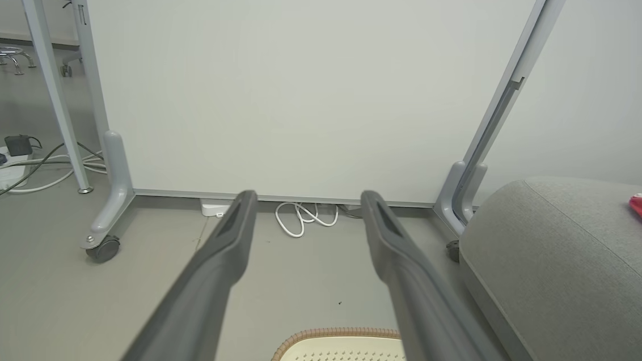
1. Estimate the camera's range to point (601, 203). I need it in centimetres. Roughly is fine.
47 centimetres.
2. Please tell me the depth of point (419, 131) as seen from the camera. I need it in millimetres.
764 millimetres.
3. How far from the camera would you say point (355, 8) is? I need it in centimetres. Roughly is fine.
58 centimetres.
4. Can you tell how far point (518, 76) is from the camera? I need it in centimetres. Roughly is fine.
72 centimetres.
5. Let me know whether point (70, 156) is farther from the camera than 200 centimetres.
No.
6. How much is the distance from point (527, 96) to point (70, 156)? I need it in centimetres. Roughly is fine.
128 centimetres.
